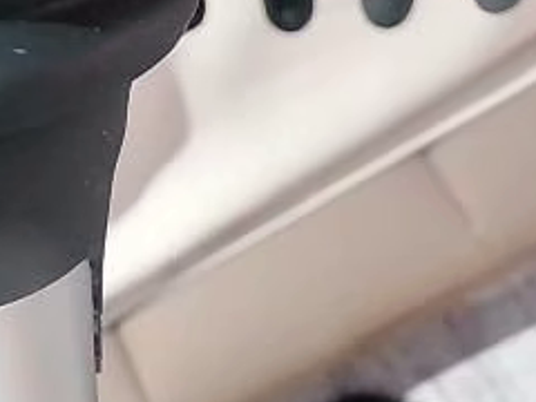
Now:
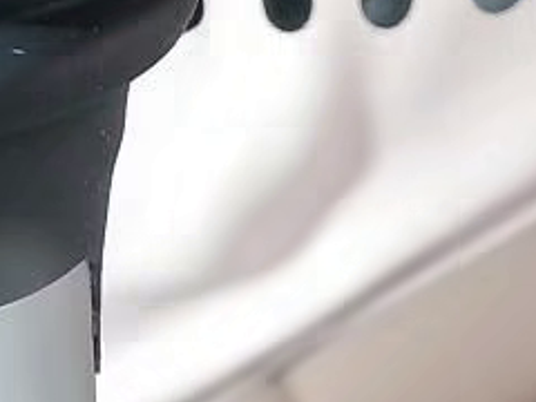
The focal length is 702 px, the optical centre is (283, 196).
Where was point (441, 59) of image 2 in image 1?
[240, 45]
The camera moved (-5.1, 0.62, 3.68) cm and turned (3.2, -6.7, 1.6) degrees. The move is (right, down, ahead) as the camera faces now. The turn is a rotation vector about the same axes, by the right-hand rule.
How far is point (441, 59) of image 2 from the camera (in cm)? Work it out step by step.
In image 1: (240, 45)
Lens distortion: small
Without the rotation = (240, 45) rotated by (-3.2, 6.7, -1.6) degrees = (319, 86)
Parallax in x = 319 - 441 = -122 px
Pixels from centre = 319 - 283 = 36 px
Depth = (focal length * move right - pixels from centre * move ahead) / parallax = (702 * (-5.1) - 36 * 3.68) / (-122) = (-3580.2 - 132.48) / (-122) = -3712.68 / (-122) = 30.4 cm
